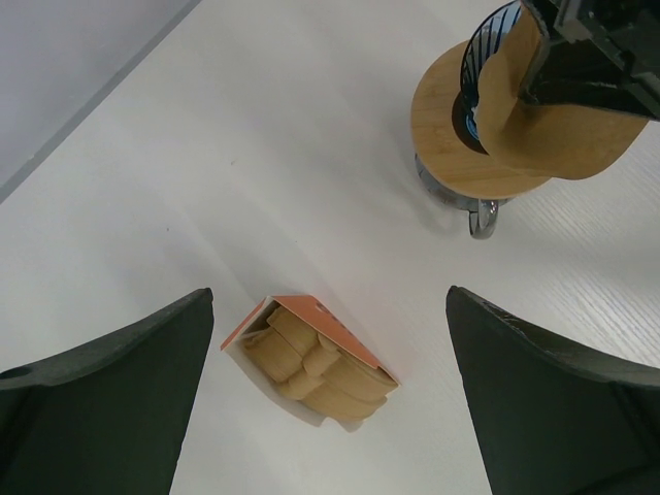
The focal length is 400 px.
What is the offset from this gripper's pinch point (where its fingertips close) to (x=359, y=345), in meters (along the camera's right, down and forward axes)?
(0.025, 0.068, 0.215)

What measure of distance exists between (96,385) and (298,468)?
1.247 ft

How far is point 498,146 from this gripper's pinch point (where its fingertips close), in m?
0.125

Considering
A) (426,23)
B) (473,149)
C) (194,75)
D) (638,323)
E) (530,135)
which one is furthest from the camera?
(194,75)

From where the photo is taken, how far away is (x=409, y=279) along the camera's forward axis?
1.293ft

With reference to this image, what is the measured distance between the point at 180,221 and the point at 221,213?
4.9 centimetres

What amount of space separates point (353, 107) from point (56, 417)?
400mm

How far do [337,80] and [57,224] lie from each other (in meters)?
0.373

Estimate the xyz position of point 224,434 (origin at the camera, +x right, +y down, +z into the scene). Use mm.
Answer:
(-115, 194, 422)

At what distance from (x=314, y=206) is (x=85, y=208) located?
0.281 metres

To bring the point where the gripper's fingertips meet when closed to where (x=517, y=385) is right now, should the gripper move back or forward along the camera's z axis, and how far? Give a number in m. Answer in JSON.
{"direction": "back", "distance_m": 0.055}

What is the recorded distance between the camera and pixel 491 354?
0.109 m

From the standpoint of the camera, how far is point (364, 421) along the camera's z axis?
1.293ft

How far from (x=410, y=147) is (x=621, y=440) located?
14.51 inches

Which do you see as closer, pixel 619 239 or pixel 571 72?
pixel 571 72

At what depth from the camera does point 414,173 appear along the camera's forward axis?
0.401 meters

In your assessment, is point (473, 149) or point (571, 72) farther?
point (473, 149)

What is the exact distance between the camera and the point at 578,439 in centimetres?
7.1

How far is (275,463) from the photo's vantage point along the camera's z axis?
0.408 meters

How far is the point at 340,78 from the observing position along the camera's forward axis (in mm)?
423

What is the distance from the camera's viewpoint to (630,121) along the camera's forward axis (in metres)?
0.191

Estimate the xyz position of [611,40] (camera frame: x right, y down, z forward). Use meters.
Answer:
(0.082, -0.062, 0.118)

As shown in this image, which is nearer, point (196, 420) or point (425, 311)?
point (425, 311)

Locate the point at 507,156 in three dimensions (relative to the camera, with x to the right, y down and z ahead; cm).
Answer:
(9.0, -4.9, 20.8)

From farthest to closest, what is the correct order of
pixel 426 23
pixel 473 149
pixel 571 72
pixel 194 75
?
pixel 194 75
pixel 426 23
pixel 473 149
pixel 571 72

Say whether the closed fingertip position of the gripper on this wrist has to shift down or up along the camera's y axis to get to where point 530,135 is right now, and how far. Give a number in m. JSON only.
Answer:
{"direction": "up", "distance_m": 0.079}

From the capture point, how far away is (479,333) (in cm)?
11.8
